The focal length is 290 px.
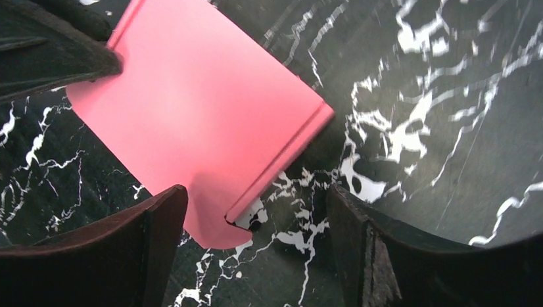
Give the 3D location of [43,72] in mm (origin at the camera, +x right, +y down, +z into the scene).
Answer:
(-116, -41, 144)

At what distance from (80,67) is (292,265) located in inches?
6.46

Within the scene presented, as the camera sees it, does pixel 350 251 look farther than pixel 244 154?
No

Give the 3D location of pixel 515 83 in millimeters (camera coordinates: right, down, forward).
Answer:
(117, -33, 137)

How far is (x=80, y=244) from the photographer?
70mm

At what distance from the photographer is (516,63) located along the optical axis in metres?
0.136

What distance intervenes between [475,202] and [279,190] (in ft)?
0.338

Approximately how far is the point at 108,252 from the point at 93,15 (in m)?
0.168

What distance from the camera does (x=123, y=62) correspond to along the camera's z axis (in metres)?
0.166

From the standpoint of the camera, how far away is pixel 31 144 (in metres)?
0.227

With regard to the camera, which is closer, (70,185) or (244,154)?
(244,154)

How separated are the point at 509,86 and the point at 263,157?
0.407ft

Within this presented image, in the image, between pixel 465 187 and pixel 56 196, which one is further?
pixel 56 196

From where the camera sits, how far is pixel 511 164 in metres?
0.139

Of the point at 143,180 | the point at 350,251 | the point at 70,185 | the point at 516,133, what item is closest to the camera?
the point at 350,251

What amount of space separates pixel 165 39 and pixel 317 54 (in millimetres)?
85

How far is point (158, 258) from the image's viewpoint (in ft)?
0.352

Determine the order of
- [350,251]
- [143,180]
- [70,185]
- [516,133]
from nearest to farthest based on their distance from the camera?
[350,251], [516,133], [143,180], [70,185]

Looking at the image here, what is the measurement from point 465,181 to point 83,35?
0.211 metres

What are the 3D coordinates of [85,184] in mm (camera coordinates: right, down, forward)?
(-141, 23, 213)

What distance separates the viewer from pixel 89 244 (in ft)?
0.230

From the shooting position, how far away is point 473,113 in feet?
0.466

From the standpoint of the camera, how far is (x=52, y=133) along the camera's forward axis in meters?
0.219
